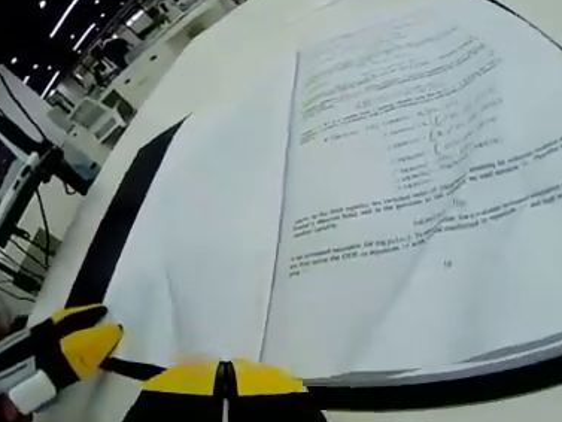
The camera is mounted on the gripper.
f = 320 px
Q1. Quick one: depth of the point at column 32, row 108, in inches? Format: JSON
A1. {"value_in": 131.9}

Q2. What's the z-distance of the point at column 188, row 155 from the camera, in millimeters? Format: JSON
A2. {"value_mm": 294}

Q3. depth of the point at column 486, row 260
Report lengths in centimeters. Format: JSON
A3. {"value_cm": 8.7}

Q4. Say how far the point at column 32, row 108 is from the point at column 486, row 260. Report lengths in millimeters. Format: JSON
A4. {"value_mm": 5118}

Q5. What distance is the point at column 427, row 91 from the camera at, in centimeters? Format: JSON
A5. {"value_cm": 15.0}

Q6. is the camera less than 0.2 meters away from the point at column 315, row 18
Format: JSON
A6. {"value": false}

